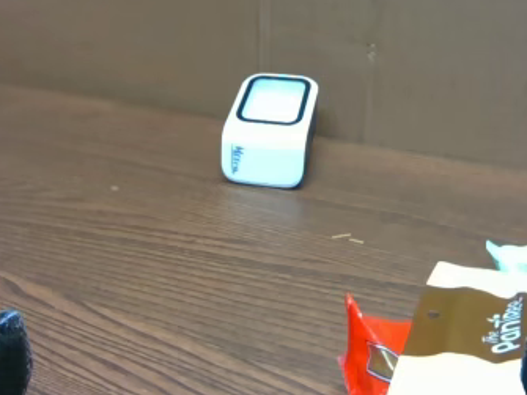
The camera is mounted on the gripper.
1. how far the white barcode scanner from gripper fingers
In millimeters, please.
446mm.
